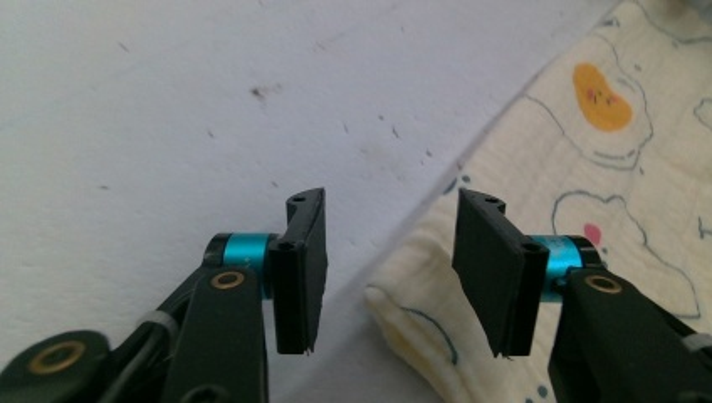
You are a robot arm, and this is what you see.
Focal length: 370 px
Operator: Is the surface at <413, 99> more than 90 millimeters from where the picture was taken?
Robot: Yep
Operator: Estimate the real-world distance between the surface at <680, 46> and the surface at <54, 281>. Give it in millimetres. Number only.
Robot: 339
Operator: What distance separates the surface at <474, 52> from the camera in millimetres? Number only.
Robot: 188
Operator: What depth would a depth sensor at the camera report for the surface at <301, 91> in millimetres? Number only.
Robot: 155
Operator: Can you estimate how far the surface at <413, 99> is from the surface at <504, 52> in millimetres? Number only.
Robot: 69
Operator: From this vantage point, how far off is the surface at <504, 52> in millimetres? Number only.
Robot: 194
